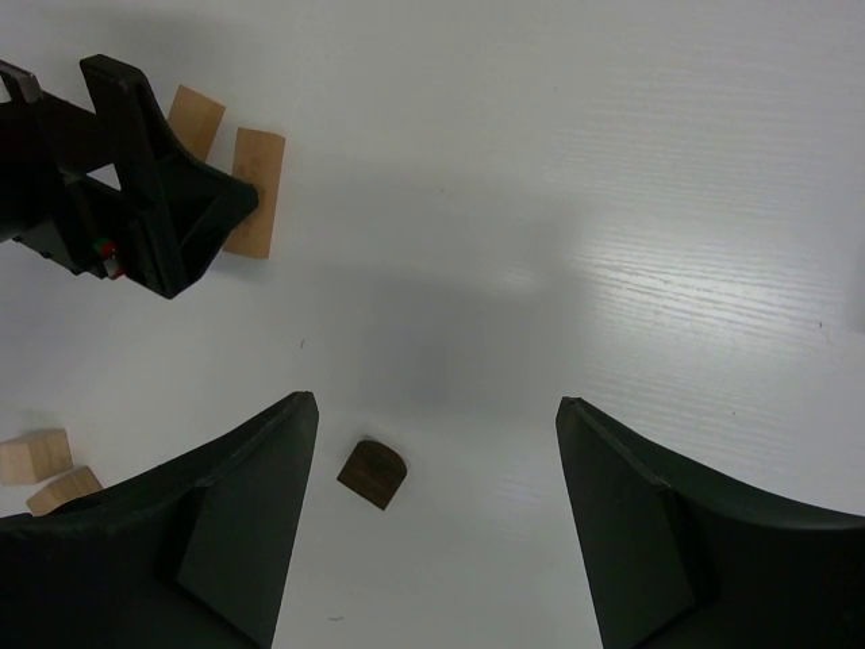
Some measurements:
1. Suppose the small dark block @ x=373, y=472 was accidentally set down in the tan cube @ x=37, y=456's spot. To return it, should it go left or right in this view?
right
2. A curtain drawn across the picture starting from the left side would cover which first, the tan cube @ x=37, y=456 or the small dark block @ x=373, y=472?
the tan cube
